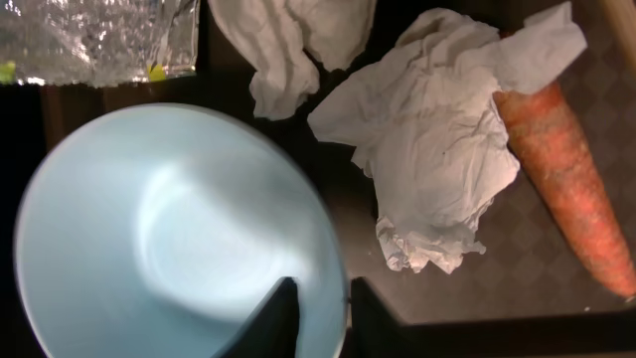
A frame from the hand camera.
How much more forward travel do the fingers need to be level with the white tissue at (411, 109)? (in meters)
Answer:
About 0.045 m along the axis.
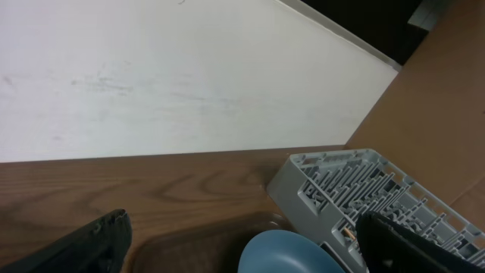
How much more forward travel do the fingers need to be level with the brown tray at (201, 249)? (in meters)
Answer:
About 0.192 m along the axis.
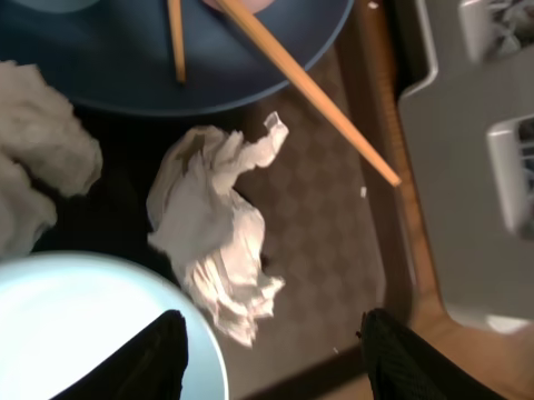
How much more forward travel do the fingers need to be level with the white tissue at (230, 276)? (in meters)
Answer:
About 0.059 m along the axis.
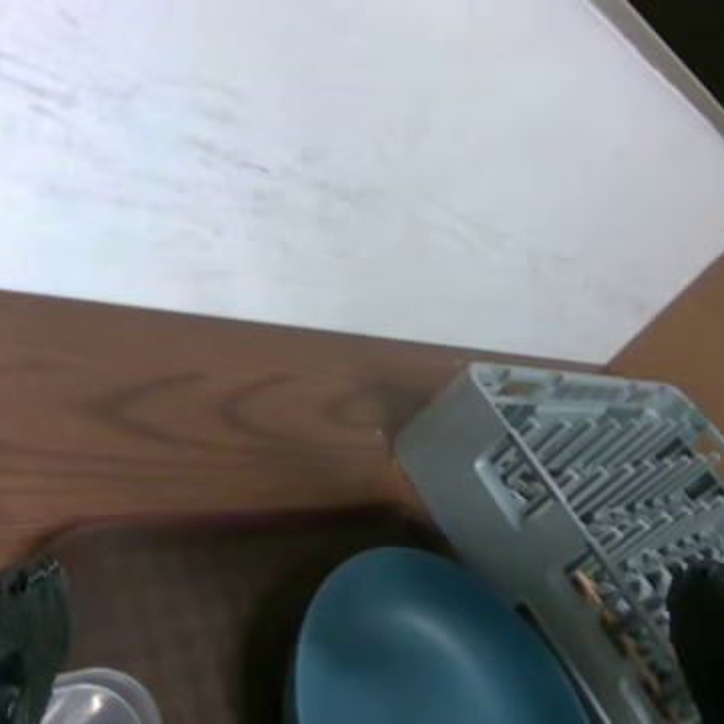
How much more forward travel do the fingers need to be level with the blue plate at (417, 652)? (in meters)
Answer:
About 0.215 m along the axis.
